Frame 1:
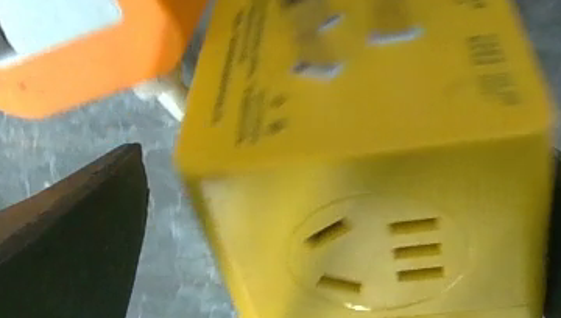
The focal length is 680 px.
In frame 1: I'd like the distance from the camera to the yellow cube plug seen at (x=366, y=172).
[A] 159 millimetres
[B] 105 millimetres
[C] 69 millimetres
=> [B]
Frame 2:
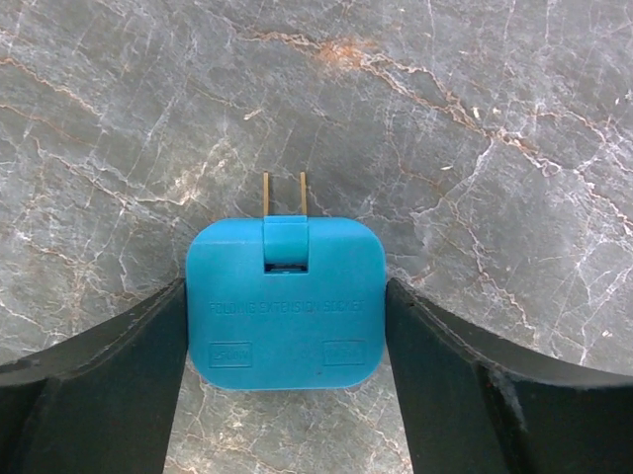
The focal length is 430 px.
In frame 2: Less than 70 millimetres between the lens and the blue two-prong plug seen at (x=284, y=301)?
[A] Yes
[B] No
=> [B]
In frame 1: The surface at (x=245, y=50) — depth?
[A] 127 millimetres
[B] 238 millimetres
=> [A]
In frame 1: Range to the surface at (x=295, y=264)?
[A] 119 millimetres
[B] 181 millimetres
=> [A]
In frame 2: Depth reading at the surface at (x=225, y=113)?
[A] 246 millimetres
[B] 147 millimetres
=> [B]
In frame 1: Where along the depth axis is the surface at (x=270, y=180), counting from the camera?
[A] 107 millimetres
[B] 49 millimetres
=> [A]
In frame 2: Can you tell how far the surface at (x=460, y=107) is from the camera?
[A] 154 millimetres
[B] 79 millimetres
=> [A]
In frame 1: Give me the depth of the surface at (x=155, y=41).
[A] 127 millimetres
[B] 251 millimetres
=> [A]
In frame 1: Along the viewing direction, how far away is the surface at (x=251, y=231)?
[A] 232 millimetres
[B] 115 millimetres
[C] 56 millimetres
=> [B]
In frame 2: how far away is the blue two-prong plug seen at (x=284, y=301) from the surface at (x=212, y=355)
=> 29 millimetres.
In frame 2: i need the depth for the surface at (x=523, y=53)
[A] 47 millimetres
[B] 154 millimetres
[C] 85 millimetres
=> [B]
